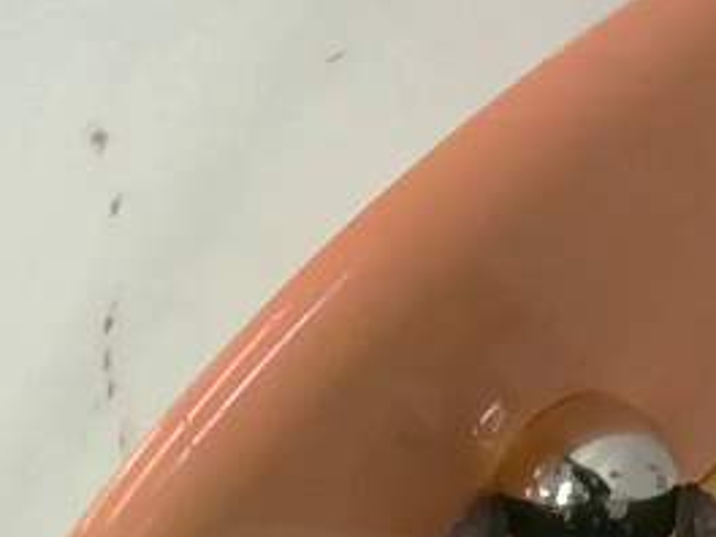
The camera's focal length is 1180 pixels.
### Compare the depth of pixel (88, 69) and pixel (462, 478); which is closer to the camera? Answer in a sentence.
Comparing how far pixel (88, 69) and pixel (462, 478) are from the camera, the nearer is pixel (462, 478).

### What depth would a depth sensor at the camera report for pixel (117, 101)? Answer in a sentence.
The range from the camera to pixel (117, 101) is 0.146 metres.

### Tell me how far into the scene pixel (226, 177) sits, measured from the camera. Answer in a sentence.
In camera coordinates, pixel (226, 177) has a depth of 0.132 metres.

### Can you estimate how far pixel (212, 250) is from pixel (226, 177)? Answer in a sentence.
The real-world distance between pixel (226, 177) and pixel (212, 250) is approximately 0.009 metres.

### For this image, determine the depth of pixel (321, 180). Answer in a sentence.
Pixel (321, 180) is at a depth of 0.125 metres.

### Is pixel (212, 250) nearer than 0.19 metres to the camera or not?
yes

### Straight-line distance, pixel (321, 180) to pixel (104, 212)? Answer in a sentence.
The vector from pixel (321, 180) to pixel (104, 212) has a length of 0.028 metres.

